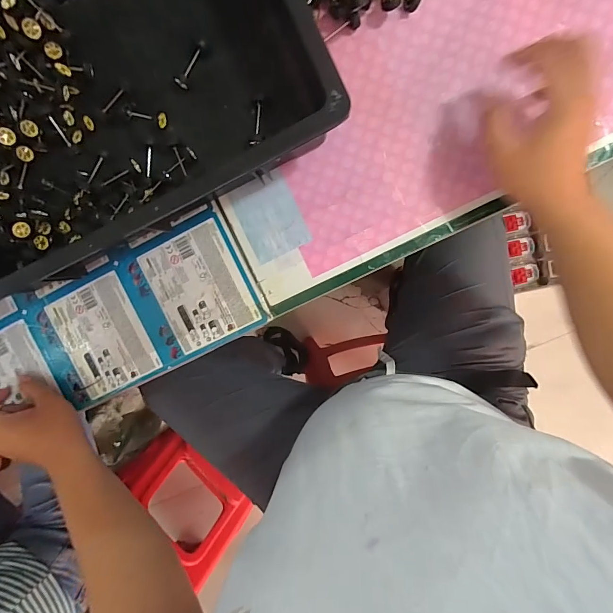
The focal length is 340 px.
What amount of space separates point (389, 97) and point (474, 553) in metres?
0.41

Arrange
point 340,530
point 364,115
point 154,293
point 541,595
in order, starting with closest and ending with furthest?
point 541,595
point 340,530
point 364,115
point 154,293

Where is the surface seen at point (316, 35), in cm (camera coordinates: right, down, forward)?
(0.8, -22.7, 28.9)

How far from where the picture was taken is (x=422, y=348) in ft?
1.75

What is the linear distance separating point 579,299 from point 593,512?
220 mm

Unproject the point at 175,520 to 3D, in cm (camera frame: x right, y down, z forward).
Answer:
(-45.2, 74.0, 119.3)

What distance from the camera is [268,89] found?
1.218ft

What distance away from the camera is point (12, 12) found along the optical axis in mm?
336

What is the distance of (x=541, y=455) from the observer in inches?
9.72

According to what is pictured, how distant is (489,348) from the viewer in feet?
1.59

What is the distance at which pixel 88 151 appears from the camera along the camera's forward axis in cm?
39.7

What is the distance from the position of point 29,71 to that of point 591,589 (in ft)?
2.06

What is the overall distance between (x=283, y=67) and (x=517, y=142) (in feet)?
0.82

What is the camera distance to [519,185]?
33.2cm

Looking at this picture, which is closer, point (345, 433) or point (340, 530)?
point (340, 530)

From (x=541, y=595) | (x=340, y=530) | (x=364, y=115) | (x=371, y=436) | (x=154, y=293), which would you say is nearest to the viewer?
(x=541, y=595)

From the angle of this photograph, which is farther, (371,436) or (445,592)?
(371,436)

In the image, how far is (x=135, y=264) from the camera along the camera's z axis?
42.4 cm

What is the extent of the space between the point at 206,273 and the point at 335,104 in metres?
0.23

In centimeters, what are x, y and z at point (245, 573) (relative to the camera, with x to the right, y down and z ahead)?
(-4.7, 20.5, 26.5)

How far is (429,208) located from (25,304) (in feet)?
1.67

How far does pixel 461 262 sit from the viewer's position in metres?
0.52

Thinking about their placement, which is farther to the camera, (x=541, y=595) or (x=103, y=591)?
(x=103, y=591)
